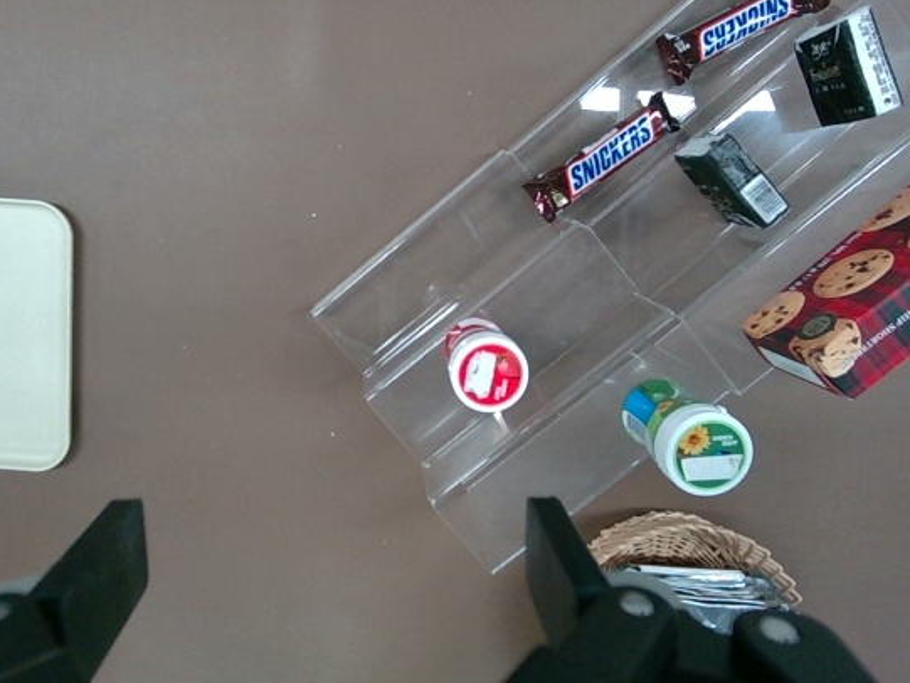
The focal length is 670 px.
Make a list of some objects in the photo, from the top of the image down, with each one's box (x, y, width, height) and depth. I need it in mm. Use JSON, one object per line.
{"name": "chocolate candy bar", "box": [523, 93, 157, 129], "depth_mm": 523}
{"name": "chocolate candy bar", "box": [675, 135, 114, 94], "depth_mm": 484}
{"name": "red and white jar", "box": [446, 318, 84, 94], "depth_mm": 409}
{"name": "white jar with sunflower", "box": [622, 379, 132, 117], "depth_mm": 371}
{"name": "round wicker basket", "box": [589, 511, 213, 95], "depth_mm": 594}

